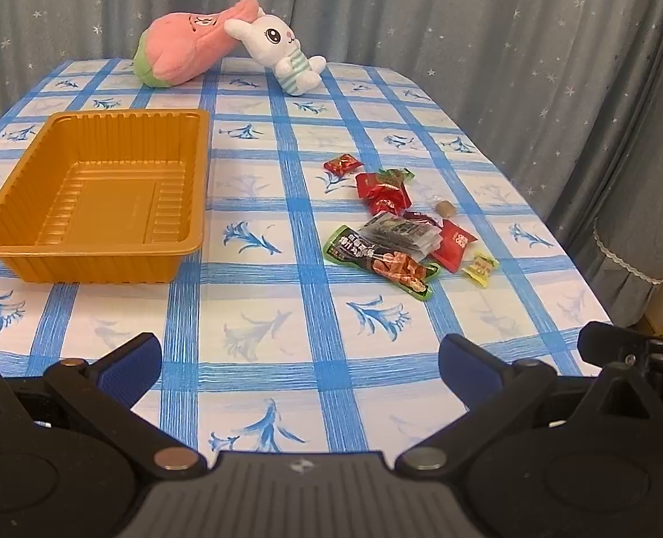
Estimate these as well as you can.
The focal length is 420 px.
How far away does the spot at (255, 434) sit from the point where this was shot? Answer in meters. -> Approx. 0.286 meters
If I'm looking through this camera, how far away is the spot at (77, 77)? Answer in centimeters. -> Approx. 67.6 centimeters
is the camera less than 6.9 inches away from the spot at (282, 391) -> No
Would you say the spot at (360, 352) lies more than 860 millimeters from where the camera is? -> No
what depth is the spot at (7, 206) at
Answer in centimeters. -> Approx. 31.7 centimeters
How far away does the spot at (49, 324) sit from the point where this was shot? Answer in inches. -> Approx. 12.1 inches
